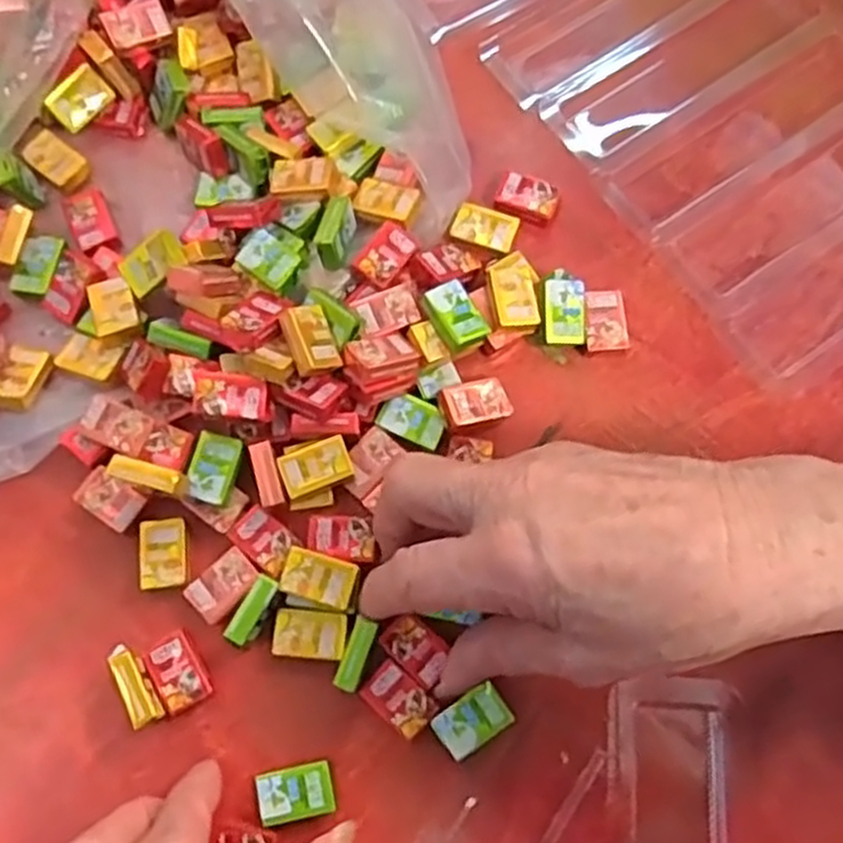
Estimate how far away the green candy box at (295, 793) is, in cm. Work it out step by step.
Opposite edges: (256, 802), (333, 784)
True span ≈ 2.7 cm
Span in pixels = √((333 − 256)² + (802 − 784)²) = 79 px
Focal length ≈ 830 px
Distance = focal length × true span / span in pixels = 830 × 2.7 / 79 = 28.4 cm
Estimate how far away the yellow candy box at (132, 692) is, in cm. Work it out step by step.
Opposite edges: (114, 648), (150, 723)
True span ≈ 2.9 cm
Span in pixels = √((150 − 114)² + (723 − 648)²) = 83 px
Distance = focal length × true span / span in pixels = 830 × 2.9 / 83 = 29.0 cm
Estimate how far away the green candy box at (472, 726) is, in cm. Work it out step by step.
Opposite edges: (441, 744), (502, 698)
True span ≈ 2.7 cm
Span in pixels = √((502 − 441)² + (744 − 698)²) = 76 px
Distance = focal length × true span / span in pixels = 830 × 2.7 / 76 = 29.5 cm
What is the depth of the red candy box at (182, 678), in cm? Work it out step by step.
Opposite edges: (161, 640), (194, 706)
True span ≈ 2.6 cm
Span in pixels = √((194 − 161)² + (706 − 640)²) = 74 px
Distance = focal length × true span / span in pixels = 830 × 2.6 / 74 = 29.2 cm
